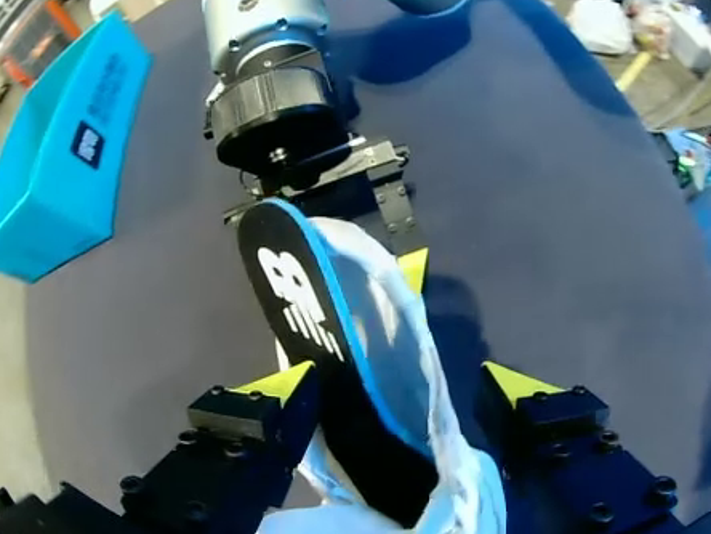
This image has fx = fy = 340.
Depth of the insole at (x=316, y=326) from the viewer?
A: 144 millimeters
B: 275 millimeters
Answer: A
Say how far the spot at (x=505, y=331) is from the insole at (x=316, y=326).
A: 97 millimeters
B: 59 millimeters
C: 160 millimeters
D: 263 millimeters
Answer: C
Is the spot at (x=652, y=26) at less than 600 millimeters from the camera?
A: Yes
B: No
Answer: B
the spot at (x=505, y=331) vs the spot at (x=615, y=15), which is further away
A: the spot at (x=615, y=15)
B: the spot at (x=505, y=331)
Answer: A
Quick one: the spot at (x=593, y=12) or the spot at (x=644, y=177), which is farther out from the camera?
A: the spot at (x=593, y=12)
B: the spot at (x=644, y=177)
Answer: A
